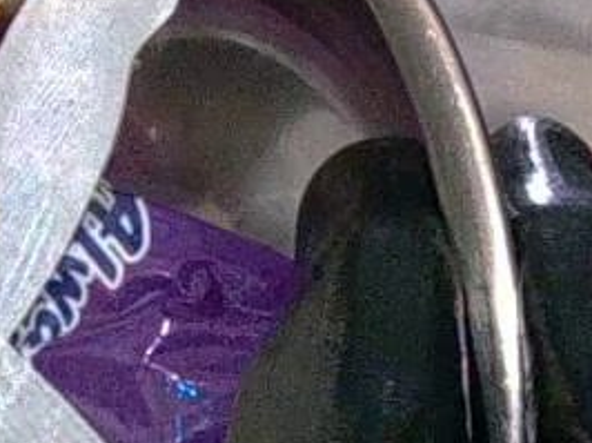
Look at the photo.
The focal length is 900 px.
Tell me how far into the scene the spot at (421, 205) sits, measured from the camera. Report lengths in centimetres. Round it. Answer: about 8 centimeters
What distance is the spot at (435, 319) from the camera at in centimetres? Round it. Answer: about 7 centimeters
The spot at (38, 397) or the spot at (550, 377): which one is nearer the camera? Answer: the spot at (550, 377)
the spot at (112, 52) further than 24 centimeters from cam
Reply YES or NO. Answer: NO
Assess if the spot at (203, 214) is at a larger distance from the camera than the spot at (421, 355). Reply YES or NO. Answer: YES
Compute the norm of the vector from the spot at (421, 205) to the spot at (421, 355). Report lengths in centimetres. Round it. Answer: about 2 centimeters
